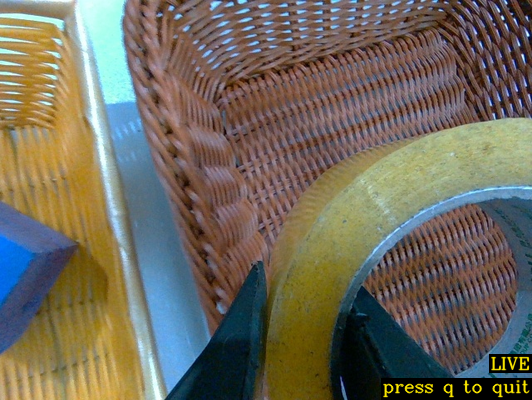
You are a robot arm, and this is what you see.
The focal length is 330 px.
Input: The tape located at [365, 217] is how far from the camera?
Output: 7.3 centimetres
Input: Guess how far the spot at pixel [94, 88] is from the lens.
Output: 14.0 centimetres
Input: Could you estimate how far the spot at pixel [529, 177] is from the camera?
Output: 7.3 centimetres
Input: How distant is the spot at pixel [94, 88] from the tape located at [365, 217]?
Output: 12.7 centimetres
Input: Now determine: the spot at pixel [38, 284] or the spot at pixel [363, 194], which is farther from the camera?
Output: the spot at pixel [38, 284]
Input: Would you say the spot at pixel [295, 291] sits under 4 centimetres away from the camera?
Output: nope
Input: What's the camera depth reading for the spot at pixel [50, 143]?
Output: 18.9 centimetres
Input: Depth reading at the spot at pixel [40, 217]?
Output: 18.4 centimetres
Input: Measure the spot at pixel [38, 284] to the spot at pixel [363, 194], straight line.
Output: 15.4 centimetres
